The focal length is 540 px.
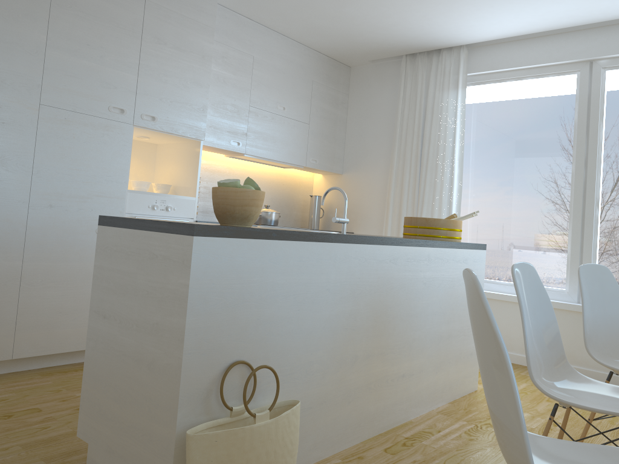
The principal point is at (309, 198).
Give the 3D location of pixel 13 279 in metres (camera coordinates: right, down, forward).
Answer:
(-1.65, 0.45, 2.99)

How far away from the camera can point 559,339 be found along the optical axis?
83.3 inches

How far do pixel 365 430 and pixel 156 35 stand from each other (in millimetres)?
2801

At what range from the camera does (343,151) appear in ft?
18.5

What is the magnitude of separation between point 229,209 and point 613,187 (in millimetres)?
3362

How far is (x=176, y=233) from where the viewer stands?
177 centimetres

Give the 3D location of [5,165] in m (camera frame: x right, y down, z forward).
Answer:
(-1.67, -0.18, 2.94)

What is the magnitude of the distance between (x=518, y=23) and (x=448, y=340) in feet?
8.57

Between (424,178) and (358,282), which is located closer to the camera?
(358,282)

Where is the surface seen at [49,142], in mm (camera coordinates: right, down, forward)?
(-1517, -323, 3120)

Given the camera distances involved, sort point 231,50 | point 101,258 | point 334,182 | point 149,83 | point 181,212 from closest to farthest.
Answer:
1. point 101,258
2. point 149,83
3. point 181,212
4. point 231,50
5. point 334,182

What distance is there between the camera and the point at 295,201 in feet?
18.6

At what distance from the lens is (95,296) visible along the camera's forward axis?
206 cm

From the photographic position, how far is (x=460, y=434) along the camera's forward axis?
2662 millimetres

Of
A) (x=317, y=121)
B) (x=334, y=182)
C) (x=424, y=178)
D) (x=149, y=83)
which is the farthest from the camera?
(x=334, y=182)

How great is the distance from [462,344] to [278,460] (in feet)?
5.92

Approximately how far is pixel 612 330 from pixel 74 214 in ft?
9.87

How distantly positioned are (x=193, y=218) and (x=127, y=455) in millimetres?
2260

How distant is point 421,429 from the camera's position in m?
2.68

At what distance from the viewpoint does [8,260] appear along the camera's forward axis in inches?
117

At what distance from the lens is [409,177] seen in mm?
5050

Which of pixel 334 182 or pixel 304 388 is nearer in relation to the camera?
pixel 304 388

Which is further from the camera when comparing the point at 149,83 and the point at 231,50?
the point at 231,50
